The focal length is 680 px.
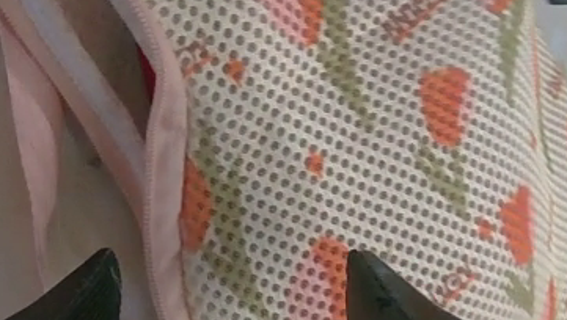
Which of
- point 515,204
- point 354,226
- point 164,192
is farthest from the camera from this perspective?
point 515,204

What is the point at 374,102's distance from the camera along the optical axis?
0.576 ft

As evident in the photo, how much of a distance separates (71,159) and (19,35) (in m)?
0.036

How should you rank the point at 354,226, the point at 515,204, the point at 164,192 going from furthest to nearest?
the point at 515,204, the point at 354,226, the point at 164,192

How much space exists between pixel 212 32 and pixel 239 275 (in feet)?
0.189

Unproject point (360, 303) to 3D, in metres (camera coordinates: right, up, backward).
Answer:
(0.014, -0.027, -0.127)

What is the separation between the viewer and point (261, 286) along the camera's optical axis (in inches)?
6.49

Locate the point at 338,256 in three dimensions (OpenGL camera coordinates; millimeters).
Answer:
(13, -24, -171)

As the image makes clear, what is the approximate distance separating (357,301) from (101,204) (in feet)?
0.257

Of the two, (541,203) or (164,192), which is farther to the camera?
(541,203)

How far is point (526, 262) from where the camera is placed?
0.669 ft

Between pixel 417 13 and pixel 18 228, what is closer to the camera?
pixel 18 228

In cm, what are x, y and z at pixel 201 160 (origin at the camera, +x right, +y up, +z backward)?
(-1.9, 0.0, -15.4)

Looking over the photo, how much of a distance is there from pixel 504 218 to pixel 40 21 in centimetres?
13.4

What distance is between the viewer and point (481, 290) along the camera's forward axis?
19.2cm

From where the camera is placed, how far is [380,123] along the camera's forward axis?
0.577 ft

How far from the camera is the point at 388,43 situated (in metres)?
0.179

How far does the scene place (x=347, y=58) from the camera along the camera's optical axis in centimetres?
17.3

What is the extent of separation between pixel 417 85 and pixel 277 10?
0.045m

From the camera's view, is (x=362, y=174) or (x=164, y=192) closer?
(x=164, y=192)

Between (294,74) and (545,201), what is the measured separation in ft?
0.332

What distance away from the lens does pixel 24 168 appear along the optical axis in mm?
160

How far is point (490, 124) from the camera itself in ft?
0.629
